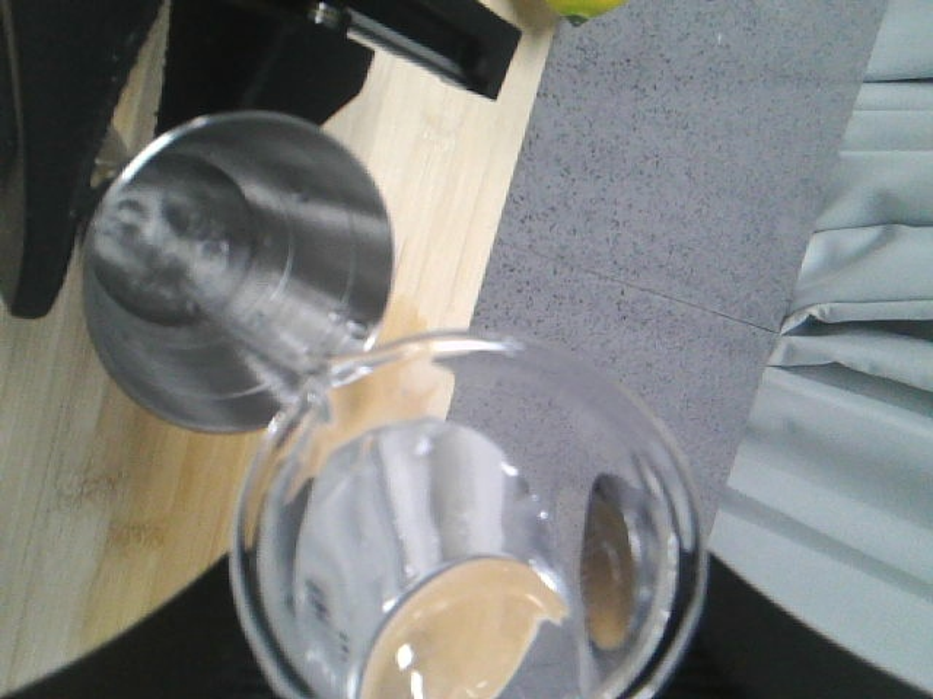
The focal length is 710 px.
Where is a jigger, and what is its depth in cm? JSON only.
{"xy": [238, 246], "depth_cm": 11.8}
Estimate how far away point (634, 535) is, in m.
0.092
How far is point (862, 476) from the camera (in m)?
0.531
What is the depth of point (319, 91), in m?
0.149
